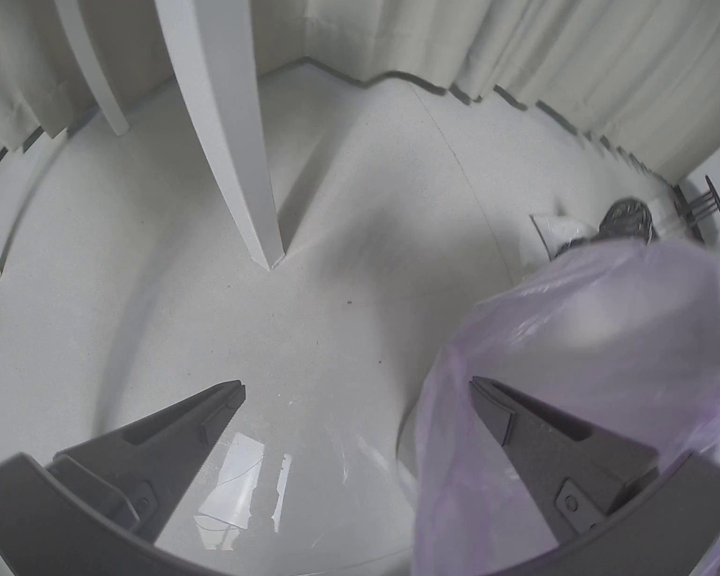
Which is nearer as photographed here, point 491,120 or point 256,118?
point 256,118

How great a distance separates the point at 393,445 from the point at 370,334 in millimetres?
114

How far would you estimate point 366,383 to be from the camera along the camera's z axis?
0.23 metres

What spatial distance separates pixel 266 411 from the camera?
7.95 inches

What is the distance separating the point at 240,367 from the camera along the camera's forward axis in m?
0.21

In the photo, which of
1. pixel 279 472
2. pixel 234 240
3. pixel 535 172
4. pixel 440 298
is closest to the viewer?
pixel 279 472

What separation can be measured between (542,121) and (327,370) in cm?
80.1

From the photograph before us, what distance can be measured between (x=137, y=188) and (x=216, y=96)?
28.7 centimetres

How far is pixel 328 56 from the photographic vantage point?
1.020 feet

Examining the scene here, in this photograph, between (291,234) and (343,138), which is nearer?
(291,234)

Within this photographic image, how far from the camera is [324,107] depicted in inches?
12.33

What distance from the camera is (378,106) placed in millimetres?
337

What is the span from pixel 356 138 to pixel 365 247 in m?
0.17

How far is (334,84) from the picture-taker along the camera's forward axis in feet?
1.10

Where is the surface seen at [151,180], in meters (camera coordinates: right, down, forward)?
(-0.275, -0.137, 0.234)

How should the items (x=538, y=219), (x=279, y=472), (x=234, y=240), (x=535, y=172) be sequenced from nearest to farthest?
1. (x=279, y=472)
2. (x=234, y=240)
3. (x=538, y=219)
4. (x=535, y=172)

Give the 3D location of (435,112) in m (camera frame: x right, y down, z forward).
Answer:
(0.143, -0.317, 0.365)

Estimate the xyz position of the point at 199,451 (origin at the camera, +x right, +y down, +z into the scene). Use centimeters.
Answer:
(-5.3, 5.7, 6.4)

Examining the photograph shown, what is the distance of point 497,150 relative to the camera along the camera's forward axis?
0.37 metres

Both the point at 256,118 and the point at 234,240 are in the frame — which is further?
the point at 234,240

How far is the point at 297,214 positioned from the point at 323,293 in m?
0.09

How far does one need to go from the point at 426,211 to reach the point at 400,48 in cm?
34.2

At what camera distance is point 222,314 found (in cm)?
21.7
